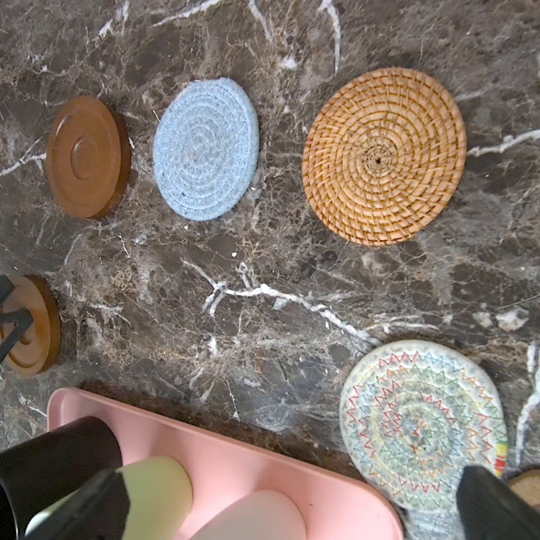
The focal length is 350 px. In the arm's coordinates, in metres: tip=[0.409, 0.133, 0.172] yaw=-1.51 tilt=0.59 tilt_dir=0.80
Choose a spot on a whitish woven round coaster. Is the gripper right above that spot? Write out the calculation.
Whitish woven round coaster: pixel (205, 151)
Going straight down, the gripper lands at: (387, 362)
Gap right in the image ≈ -0.147 m
Gap up in the image ≈ 0.149 m
Image right, in the arm's axes = (cos(yaw), sin(yaw)) = (cos(-1.51), sin(-1.51)) = (0.061, -0.998)
Image up, in the arm's axes = (-sin(yaw), cos(yaw)) = (0.998, 0.061)
Move = gap right × image right + gap up × image up = -0.147 × (0.061, -0.998) + 0.149 × (0.998, 0.061) = (0.140, 0.156) m
New position = tip + move = (0.409, 0.133) + (0.140, 0.156) = (0.549, 0.289) m
Length of the move = √(0.140² + 0.156²) = 0.210 m
Lined up (within 0.02 m)? 0.210 ≥ 0.02, so no
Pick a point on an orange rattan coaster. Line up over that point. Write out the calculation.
Orange rattan coaster: pixel (384, 148)
Going straight down, the gripper lands at: (387, 362)
Gap right in the image ≈ -0.004 m
Gap up in the image ≈ 0.132 m
Image right, in the arm's axes = (cos(yaw), sin(yaw)) = (cos(-1.51), sin(-1.51)) = (0.061, -0.998)
Image up, in the arm's axes = (-sin(yaw), cos(yaw)) = (0.998, 0.061)
Move = gap right × image right + gap up × image up = -0.004 × (0.061, -0.998) + 0.132 × (0.998, 0.061) = (0.131, 0.012) m
New position = tip + move = (0.409, 0.133) + (0.131, 0.012) = (0.540, 0.145) m
Length of the move = √(0.131² + 0.012²) = 0.132 m
Lined up before the move (within 0.02 m)? 0.132 ≥ 0.02, so no
